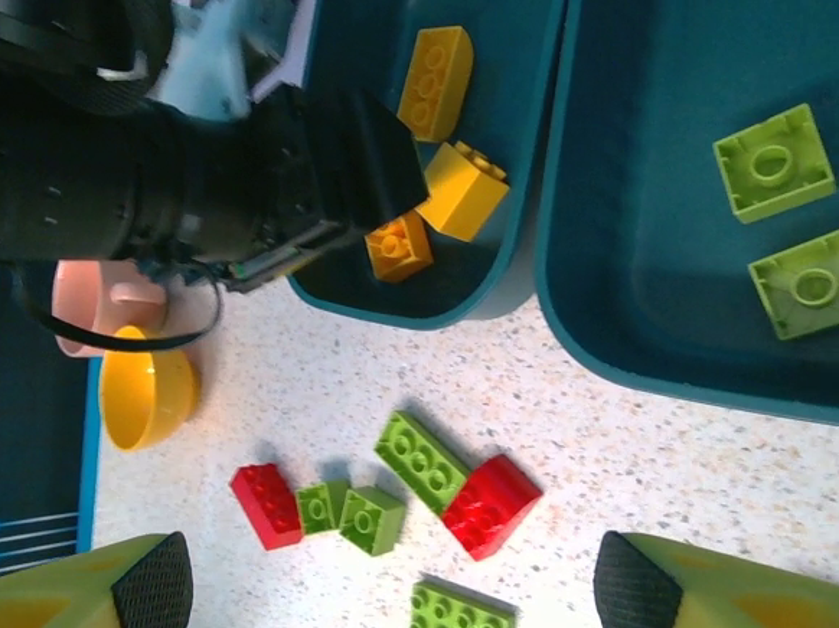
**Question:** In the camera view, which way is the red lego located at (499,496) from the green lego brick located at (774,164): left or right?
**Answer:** left

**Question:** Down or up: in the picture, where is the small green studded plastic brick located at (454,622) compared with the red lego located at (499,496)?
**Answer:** down

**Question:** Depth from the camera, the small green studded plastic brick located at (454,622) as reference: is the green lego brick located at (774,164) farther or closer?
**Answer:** closer

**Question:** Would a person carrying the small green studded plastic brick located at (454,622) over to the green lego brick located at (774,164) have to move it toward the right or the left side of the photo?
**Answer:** right

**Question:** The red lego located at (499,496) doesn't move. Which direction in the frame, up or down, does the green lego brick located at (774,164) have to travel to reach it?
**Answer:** down

